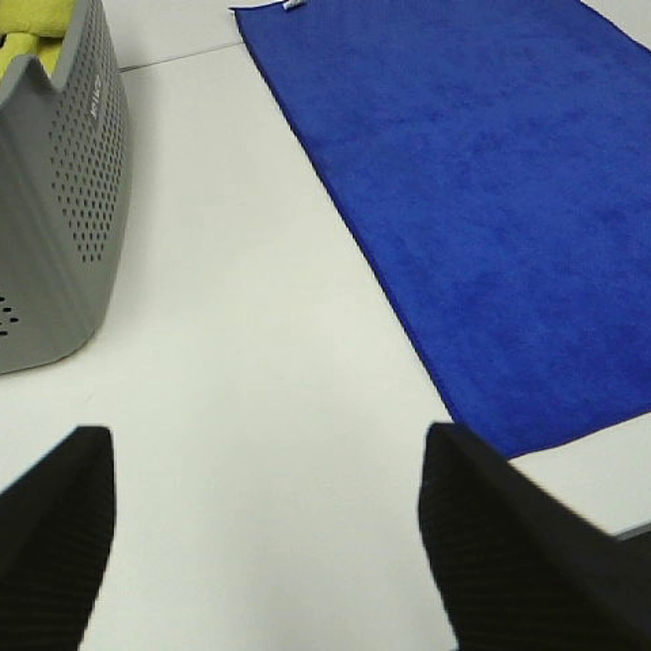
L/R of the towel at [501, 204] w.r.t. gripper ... Right
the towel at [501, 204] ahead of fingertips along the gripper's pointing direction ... 0.40 metres
